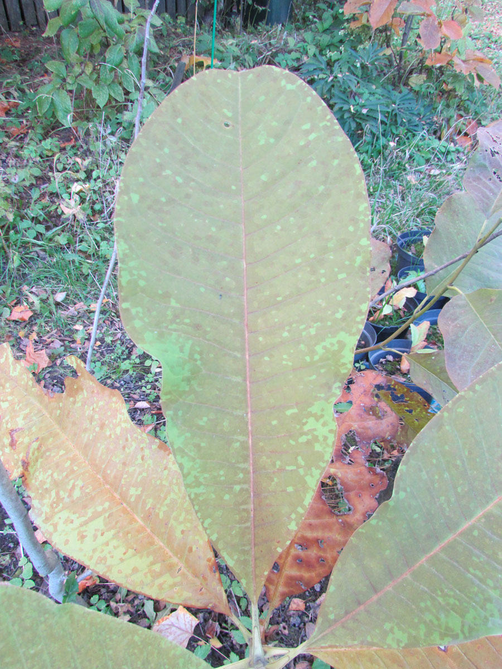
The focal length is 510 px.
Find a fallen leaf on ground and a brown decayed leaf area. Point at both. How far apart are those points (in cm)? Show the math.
Fallen leaf on ground: at (177, 626), depth ≈ 83.3 cm
Brown decayed leaf area: at (349, 481), depth ≈ 59.4 cm
Offset in the image plane ≈ 38.5 cm
Depth offset = 83.3 - 59.4 = 23.9 cm
Straight-line distance = √(offset in the image plane² + depth offset²) = √(38.5² + 23.9²) = 45.3 cm
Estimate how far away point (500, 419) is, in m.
0.40
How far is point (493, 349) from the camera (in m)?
0.59
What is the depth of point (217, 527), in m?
0.41
